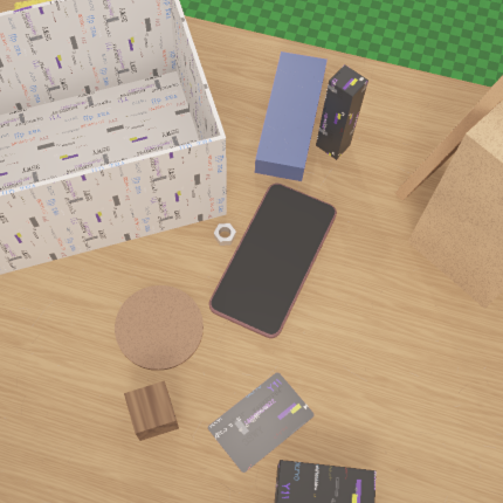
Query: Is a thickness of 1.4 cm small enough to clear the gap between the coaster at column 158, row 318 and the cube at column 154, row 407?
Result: yes
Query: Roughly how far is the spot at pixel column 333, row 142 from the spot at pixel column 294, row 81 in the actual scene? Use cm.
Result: 8.5 cm
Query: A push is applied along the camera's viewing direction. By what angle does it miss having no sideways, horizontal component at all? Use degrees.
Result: 25°
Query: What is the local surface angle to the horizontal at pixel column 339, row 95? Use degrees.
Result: 89°
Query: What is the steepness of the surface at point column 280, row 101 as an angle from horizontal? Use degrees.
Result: 0°
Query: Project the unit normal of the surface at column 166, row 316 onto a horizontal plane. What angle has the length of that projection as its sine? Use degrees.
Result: 0°
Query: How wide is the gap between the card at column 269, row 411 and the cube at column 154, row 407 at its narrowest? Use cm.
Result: 2.6 cm
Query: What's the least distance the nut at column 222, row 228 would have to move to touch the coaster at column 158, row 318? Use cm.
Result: 6.3 cm
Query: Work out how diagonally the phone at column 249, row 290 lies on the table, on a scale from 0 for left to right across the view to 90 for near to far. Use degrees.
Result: 65°
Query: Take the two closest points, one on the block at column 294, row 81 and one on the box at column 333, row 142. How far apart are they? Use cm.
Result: 0.6 cm
